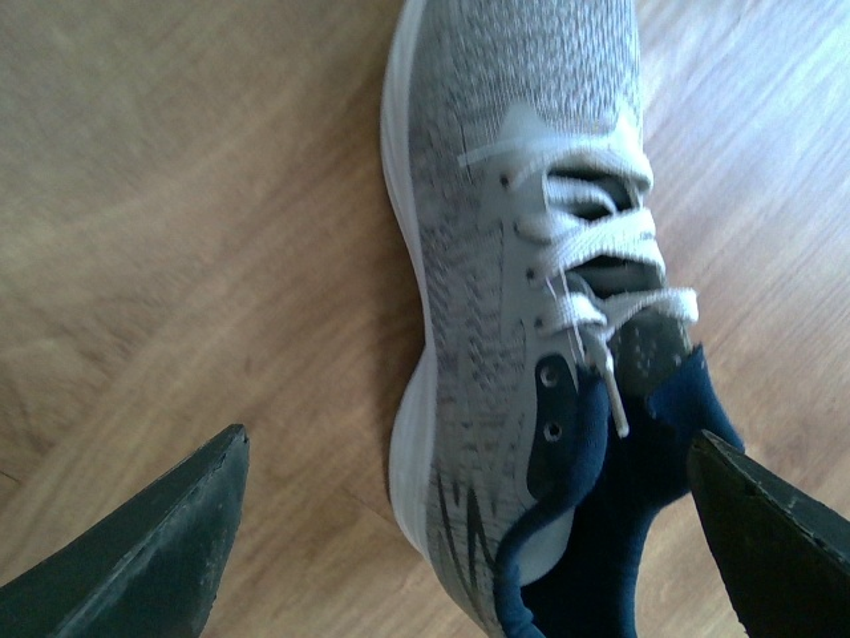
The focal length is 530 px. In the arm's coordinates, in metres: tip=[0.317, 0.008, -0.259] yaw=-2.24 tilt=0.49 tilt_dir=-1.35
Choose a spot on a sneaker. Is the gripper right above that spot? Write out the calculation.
Sneaker: at (518, 173)
Where the gripper would land: (344, 331)
Error right in the picture: about 0.035 m
Error up in the picture: about 0.057 m
Picture right, in the arm's axes = (cos(yaw), sin(yaw)) = (cos(-2.24), sin(-2.24)) = (-0.620, -0.784)
Picture up, in the arm's axes = (-sin(yaw), cos(yaw)) = (0.784, -0.620)
Move = error right * picture right + error up * picture up = 0.035 * (-0.620, -0.784) + 0.057 * (0.784, -0.620) = (0.023, -0.063) m
New position = tip + move = (0.317, 0.008) + (0.023, -0.063) = (0.340, -0.055) m
Distance to move = sqrt(0.023^2 + (-0.063)^2) = 0.067 m
Lined up (within 0.02 m)? 0.067 >= 0.02, so no
